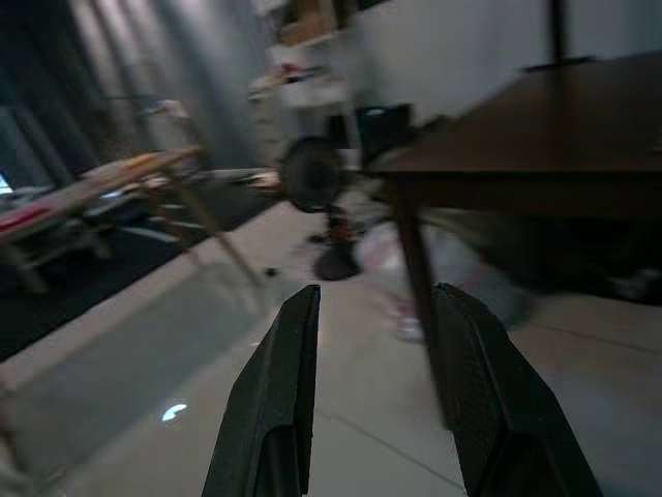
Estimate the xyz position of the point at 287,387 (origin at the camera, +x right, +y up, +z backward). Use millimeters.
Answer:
(-7, -25, -73)

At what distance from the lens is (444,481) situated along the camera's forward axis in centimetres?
90.5

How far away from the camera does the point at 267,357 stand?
0.08m

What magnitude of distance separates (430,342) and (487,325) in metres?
0.86

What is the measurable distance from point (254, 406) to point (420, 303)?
2.732 feet

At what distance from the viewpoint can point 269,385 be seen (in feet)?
0.24

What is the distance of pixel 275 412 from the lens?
0.227 feet

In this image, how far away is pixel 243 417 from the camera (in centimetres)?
7.0

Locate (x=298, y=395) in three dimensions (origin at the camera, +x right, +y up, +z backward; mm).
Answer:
(-5, -26, -73)

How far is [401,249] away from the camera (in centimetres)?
83.7

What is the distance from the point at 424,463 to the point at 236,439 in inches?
40.27

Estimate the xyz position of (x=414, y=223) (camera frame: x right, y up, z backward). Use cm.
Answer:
(15.9, 4.2, -79.9)

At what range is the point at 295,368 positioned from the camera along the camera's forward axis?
0.252 ft

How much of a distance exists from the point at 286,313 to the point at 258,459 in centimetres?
3.5

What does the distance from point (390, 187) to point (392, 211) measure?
0.160 feet

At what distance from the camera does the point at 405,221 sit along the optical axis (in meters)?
0.80

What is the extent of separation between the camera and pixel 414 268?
2.736 feet
